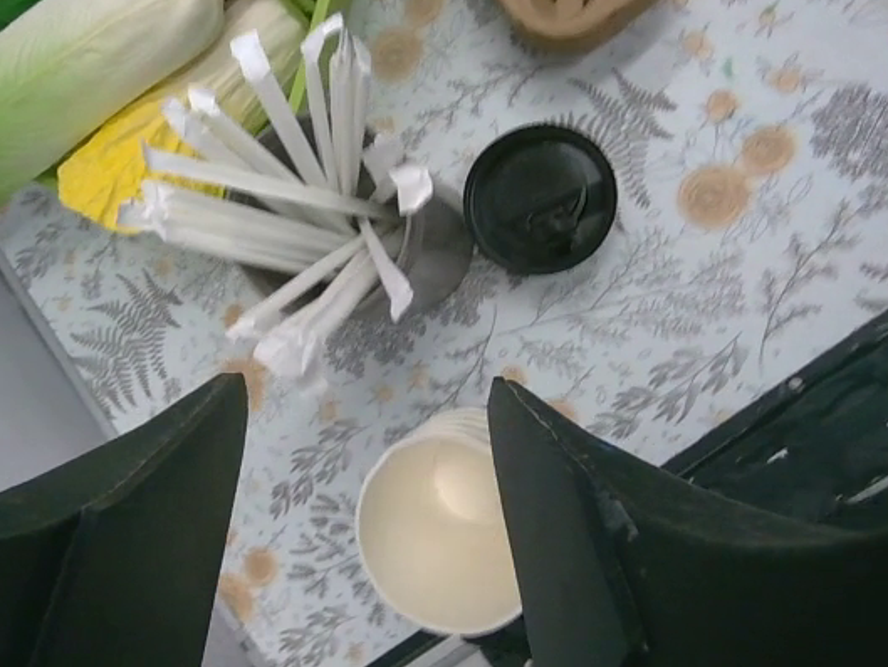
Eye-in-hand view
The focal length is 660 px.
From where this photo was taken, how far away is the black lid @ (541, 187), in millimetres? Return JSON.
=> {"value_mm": 408}
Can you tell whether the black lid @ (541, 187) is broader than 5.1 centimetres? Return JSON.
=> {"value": true}
